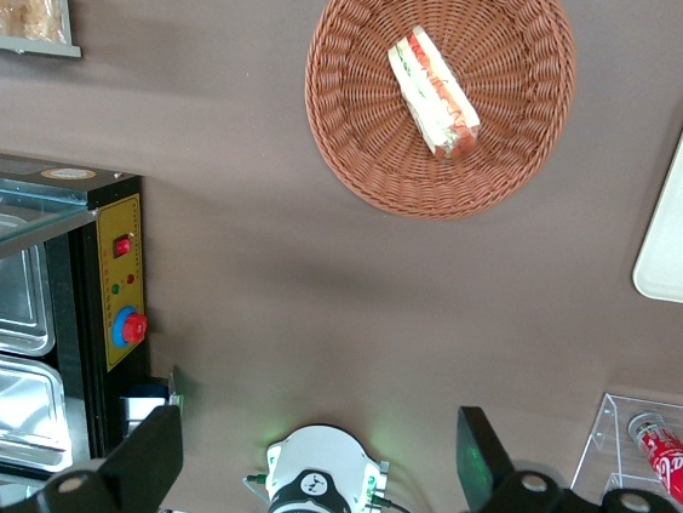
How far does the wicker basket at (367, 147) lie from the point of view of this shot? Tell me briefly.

Approximately 23.5 inches.

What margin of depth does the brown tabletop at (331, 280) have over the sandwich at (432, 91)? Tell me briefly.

Roughly 7.2 inches farther from the camera.

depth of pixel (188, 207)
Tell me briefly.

26.2 inches, roughly.

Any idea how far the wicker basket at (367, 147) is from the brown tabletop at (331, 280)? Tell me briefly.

7.6 inches or so.

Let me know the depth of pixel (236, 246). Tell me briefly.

Around 26.6 inches.

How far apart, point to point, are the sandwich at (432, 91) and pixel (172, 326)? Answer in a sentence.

I'd say 20.4 inches.

